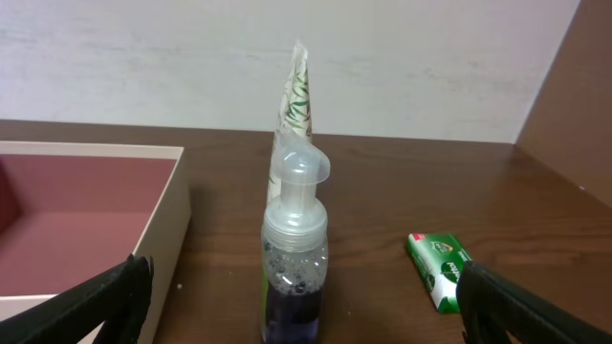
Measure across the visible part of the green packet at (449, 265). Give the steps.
Physical span ≈ 5.6 cm
Edge pixels: (422, 279), (470, 255)
Span in the image = sqrt((470 - 422)^2 + (279 - 255)^2) = 54 px
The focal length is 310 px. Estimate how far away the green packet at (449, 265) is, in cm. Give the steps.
Distance from the camera = focal length * physical span / span in the image = 310 * 5.6 / 54 = 32.1 cm
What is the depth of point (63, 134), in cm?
53.5
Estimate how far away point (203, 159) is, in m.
0.501
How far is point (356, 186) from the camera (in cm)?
46.9
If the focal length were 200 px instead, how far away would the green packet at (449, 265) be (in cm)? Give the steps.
Distance from the camera = focal length * physical span / span in the image = 200 * 5.6 / 54 = 20.7 cm
